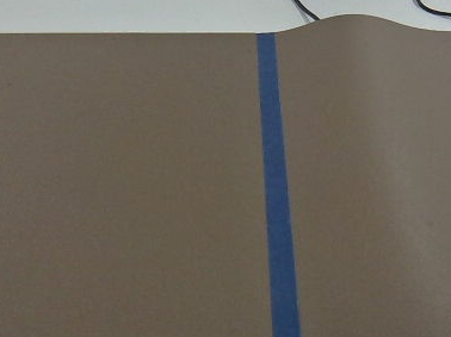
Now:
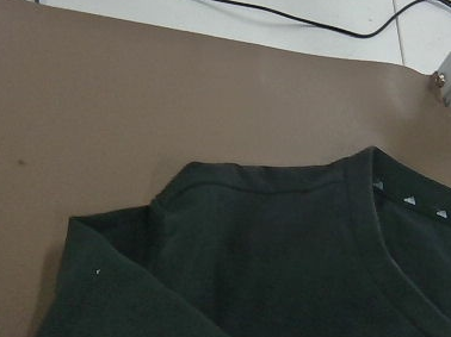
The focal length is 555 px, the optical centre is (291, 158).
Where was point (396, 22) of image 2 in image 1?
out of view
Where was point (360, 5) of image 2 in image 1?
out of view
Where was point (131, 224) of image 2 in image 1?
out of view
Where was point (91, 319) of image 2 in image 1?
out of view
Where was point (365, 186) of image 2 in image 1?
out of view
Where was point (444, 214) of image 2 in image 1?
out of view
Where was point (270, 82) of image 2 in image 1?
out of view
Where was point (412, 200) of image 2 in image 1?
out of view
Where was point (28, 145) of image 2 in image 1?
out of view
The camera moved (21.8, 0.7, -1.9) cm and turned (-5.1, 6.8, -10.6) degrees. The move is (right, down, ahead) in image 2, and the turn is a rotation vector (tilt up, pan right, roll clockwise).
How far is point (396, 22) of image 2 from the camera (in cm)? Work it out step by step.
Same point in image 1: out of view, so can't triangulate
Depth ≈ 59.6 cm
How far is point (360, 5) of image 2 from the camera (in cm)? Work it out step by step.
Same point in image 1: out of view, so can't triangulate
Depth ≈ 59.6 cm
